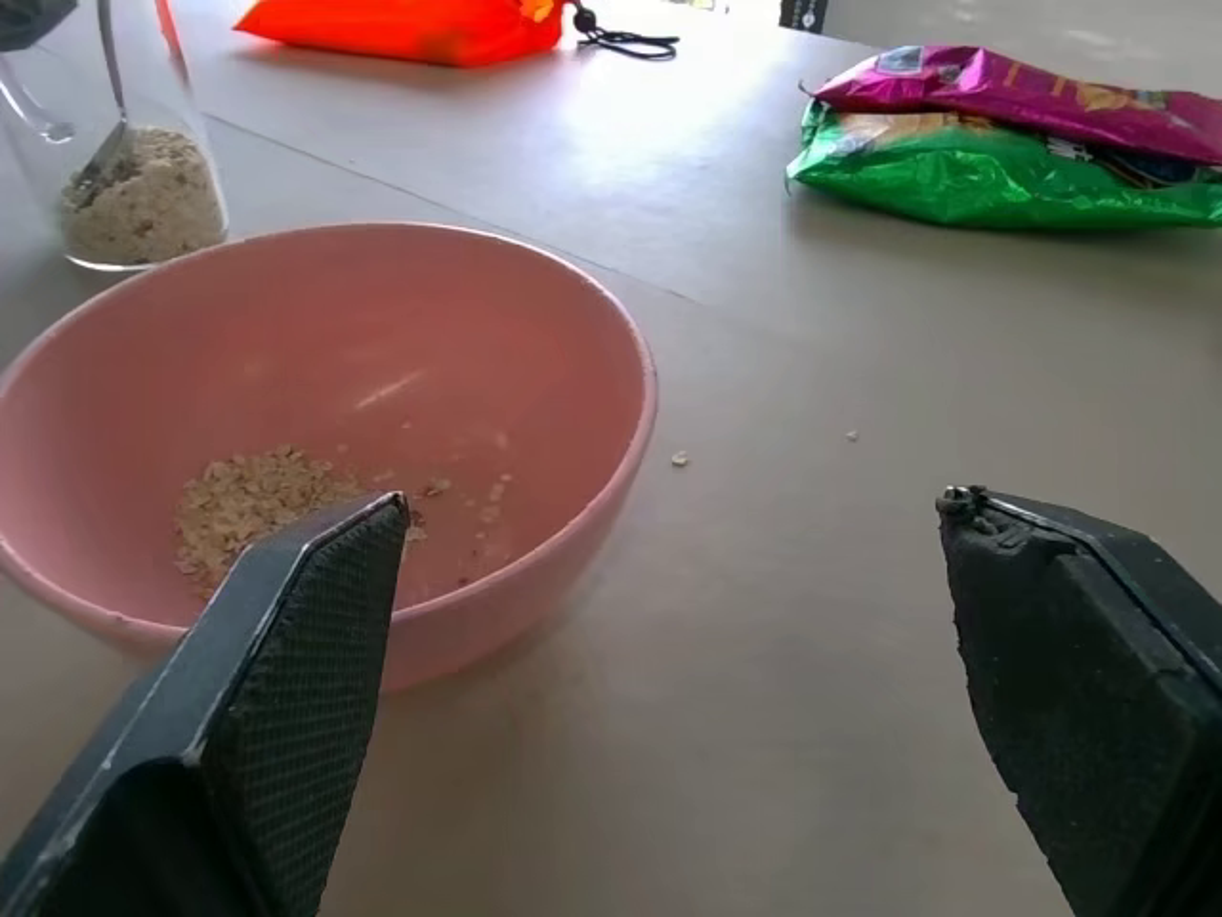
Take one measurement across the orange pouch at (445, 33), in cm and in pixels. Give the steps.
Real span ≈ 22.0 cm
Endpoints: (251, 33), (560, 33)
Span in pixels = 560 − 251 = 309 px
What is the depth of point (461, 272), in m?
0.205
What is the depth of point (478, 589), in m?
0.119
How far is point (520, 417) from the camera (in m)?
0.197
